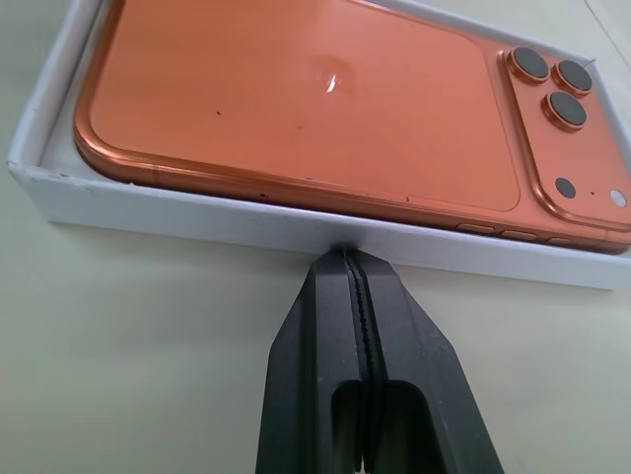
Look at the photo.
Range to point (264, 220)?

Approximately 8.9 centimetres.

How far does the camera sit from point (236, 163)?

Approximately 8.5 centimetres.

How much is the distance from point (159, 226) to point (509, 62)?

Approximately 13.6 centimetres.

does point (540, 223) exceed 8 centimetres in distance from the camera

Yes.

